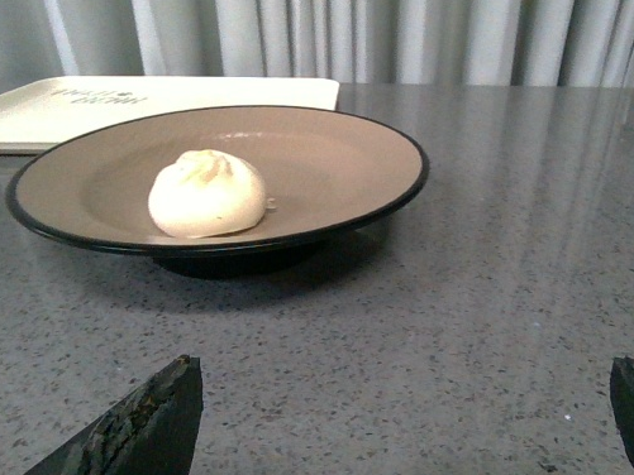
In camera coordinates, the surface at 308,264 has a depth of 28 centimeters.
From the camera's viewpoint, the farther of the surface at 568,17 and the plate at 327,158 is the surface at 568,17.
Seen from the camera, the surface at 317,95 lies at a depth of 58 centimeters.
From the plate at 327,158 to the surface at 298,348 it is 16 centimeters.
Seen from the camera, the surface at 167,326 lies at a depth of 23 centimeters.
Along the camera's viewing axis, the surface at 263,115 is 37 centimeters out.
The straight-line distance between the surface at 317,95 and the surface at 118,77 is 33 centimeters.
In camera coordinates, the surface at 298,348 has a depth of 22 centimeters.
